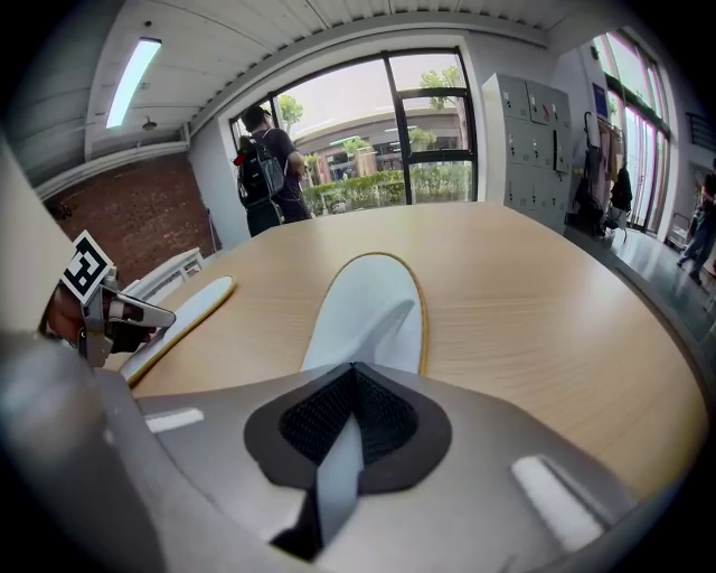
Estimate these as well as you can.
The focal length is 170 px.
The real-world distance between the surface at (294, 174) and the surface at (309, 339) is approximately 1.20 m.
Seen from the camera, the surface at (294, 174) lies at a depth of 0.98 m.
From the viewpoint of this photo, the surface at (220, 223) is 2.63 m away.
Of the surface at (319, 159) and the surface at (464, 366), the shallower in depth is the surface at (464, 366).
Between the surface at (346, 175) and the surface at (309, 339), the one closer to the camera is the surface at (309, 339).
